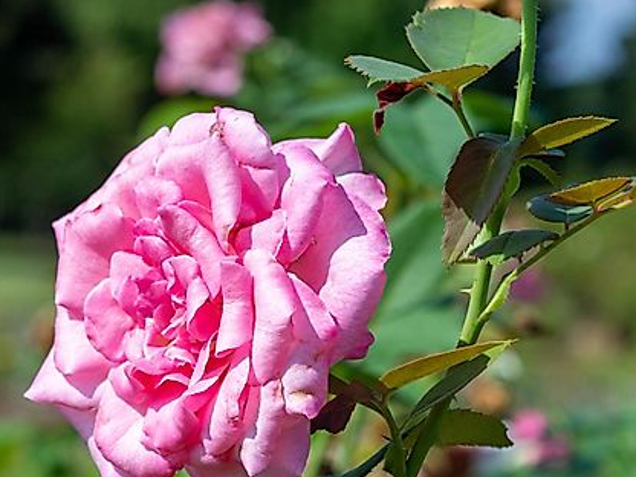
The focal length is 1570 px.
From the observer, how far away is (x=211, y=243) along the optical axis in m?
0.58

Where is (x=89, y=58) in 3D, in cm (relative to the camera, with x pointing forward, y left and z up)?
(2543, 370, 291)

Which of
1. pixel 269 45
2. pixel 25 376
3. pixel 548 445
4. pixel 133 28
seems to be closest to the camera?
pixel 548 445

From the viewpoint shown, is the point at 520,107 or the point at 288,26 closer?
the point at 520,107

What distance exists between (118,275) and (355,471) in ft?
0.40

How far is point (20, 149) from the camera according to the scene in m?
25.6

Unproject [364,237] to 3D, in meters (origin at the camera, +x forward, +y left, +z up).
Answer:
(0.58, -0.02, 0.00)

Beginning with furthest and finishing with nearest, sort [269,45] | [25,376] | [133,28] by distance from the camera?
[133,28]
[25,376]
[269,45]

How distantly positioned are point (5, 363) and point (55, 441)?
3.98 meters

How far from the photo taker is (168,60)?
256 centimetres

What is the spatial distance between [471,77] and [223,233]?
113 mm

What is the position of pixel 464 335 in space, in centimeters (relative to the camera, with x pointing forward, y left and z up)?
(61, -6, -4)

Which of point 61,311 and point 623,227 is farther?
point 623,227

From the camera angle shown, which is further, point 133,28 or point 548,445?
point 133,28

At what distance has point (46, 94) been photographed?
25.5m

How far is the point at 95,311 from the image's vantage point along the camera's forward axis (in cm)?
59

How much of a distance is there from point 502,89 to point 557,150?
5883 millimetres

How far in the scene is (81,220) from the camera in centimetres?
61

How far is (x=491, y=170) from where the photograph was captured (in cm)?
60

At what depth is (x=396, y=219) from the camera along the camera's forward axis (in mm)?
1134

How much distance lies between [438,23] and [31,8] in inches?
1006

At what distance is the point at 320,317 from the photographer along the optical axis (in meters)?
0.56

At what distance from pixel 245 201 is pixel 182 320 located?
50mm
